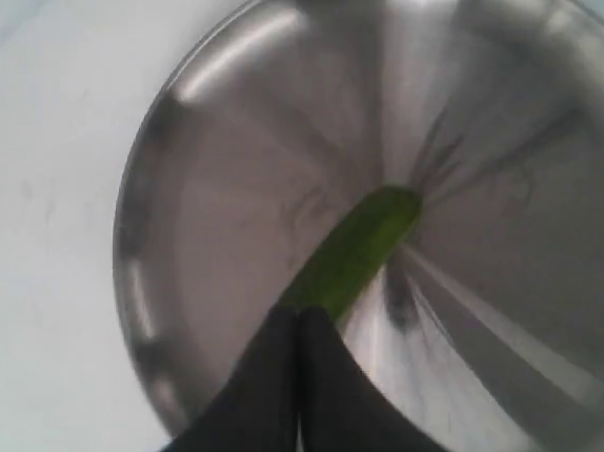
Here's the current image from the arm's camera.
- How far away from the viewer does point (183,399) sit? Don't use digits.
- twenty-five centimetres
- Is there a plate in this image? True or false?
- true
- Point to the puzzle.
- no puzzle in view
